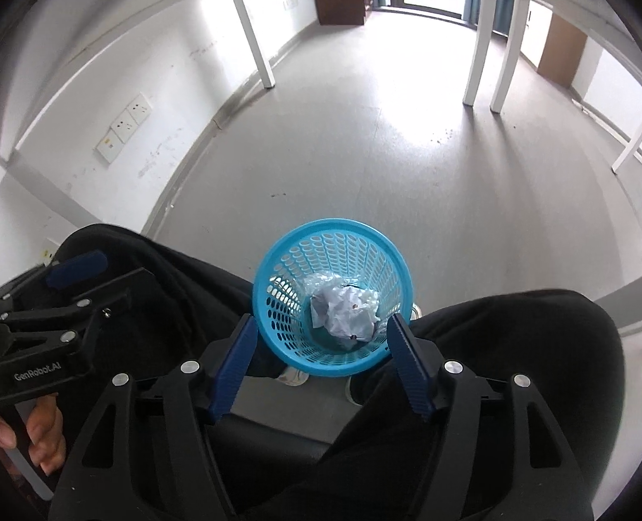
Q: Is the surface at [261, 380] in front of the surface at [235, 52], as seen from the camera?
A: Yes.
Q: does the surface at [291, 253] sit further than 0.61 m away from the lens
A: No.
Q: which is deeper the surface at [389, 219] or the surface at [486, 94]
Tell me briefly.
A: The surface at [486, 94].
Q: Which sits in front relative to the camera, the surface at [370, 60] or the surface at [160, 362]? Answer in a sentence.
A: It's the surface at [160, 362].
Q: how far is it the surface at [389, 219] to the surface at [235, 52]
Roughly is fine. Tell me briefly.
A: Somewhere around 1.10 m.
Q: How far are the surface at [370, 60] and the surface at [291, 253] from each other? Roughly is fine. Tell me briefly.
A: approx 1.34 m
